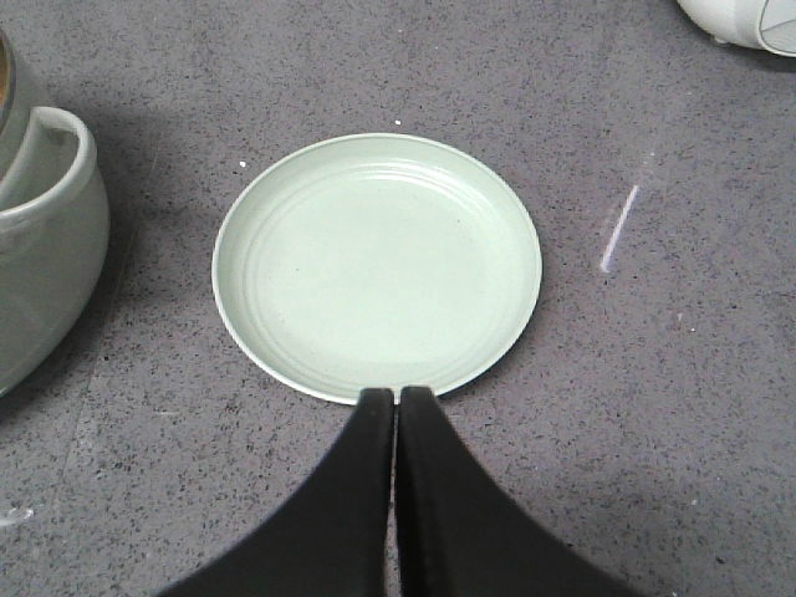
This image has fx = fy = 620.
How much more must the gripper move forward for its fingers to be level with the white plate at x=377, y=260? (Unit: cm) 26.7
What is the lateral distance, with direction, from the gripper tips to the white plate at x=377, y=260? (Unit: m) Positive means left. 0.011
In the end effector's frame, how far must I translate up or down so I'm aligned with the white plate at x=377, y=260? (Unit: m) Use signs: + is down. 0.058
